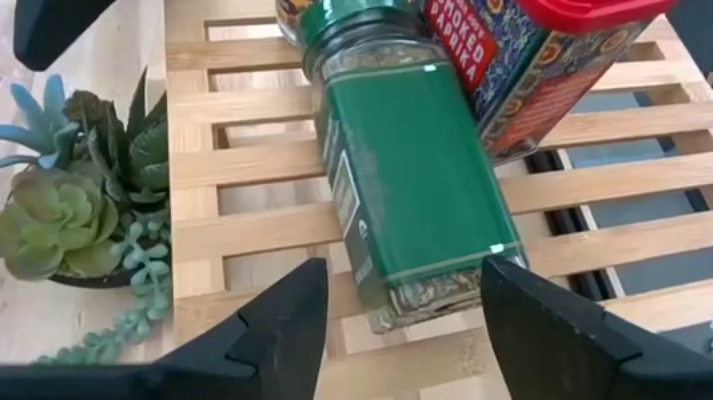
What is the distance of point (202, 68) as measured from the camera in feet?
0.567

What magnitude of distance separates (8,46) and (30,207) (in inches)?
8.52

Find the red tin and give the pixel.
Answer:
[541,51]

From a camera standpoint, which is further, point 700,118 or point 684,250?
point 700,118

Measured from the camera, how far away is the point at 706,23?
1656 mm

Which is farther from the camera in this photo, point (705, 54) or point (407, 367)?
point (705, 54)

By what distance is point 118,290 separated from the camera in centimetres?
29.1

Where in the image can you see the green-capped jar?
(405, 171)

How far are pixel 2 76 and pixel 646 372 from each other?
1.474ft

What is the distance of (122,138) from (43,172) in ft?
0.165

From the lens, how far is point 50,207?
23.0cm

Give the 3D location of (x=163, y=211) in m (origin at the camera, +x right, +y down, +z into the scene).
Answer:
(-0.106, 0.006, 0.240)

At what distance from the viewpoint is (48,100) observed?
24.2 cm

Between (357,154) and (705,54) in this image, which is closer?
(357,154)

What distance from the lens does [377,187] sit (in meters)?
0.114

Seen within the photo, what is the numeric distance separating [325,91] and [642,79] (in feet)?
0.528

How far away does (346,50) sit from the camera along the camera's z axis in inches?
5.21

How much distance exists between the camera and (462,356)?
0.446 ft

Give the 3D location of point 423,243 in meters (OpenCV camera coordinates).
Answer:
(0.017, 0.011, 0.110)
